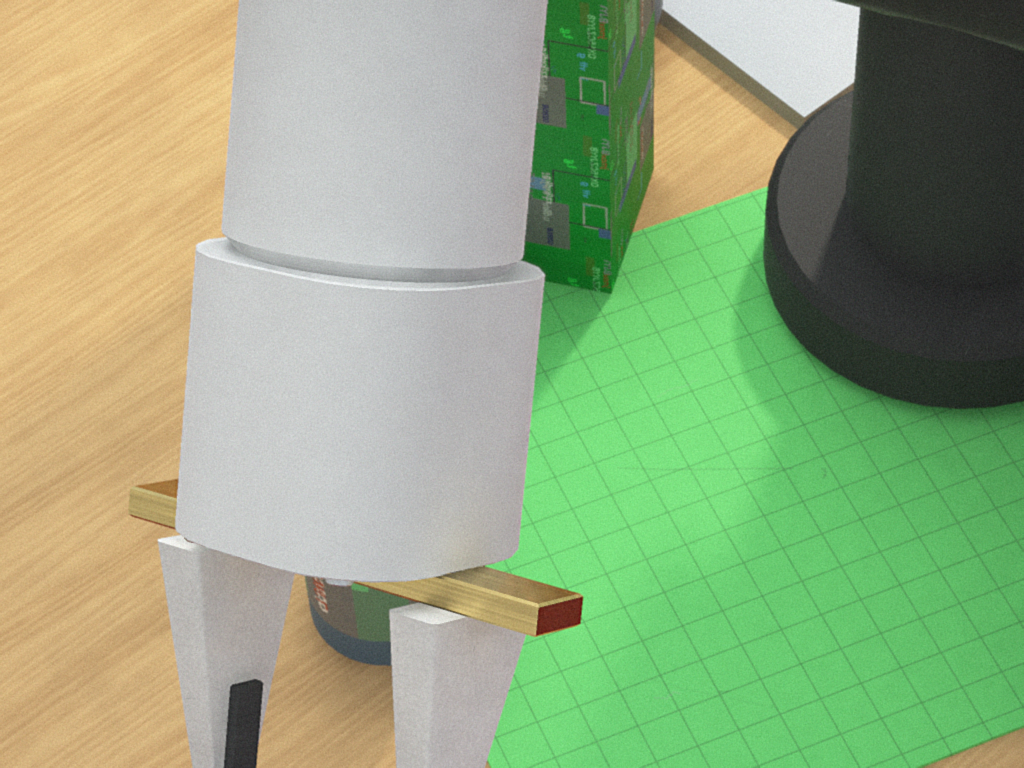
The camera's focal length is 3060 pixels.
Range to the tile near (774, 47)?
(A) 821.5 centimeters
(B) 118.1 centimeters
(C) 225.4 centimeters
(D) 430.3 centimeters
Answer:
(B) 118.1 centimeters
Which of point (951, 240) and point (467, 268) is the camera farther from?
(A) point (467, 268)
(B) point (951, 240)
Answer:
(B) point (951, 240)
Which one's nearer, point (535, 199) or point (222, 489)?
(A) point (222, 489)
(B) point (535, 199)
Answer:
(A) point (222, 489)
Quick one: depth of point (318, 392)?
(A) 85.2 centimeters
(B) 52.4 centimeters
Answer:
(B) 52.4 centimeters
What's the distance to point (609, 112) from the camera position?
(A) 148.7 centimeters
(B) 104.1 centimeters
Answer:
(B) 104.1 centimeters
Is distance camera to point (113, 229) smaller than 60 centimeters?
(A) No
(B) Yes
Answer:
(A) No
